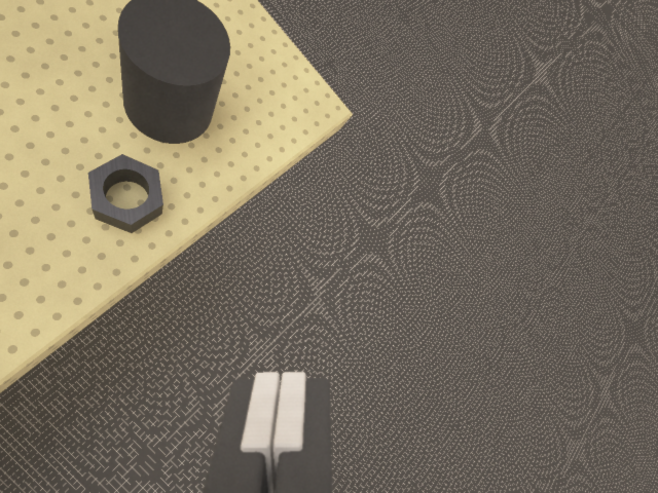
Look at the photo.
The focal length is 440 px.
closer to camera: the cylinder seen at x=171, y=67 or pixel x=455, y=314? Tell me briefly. The cylinder seen at x=171, y=67, I think.
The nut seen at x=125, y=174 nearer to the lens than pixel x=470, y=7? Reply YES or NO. YES.
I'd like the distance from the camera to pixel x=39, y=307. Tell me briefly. 247 millimeters, roughly.
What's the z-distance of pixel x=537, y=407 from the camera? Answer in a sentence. It's roughly 1234 millimeters from the lens.
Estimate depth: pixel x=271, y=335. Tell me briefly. 995 millimeters from the camera.
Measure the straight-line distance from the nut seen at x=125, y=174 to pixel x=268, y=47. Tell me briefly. approx 155 millimeters
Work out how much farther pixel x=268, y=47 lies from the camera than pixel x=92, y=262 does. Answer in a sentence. Pixel x=268, y=47 is 83 millimeters farther back.
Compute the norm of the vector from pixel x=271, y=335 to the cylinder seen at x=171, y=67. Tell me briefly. About 818 millimeters, straight-line.
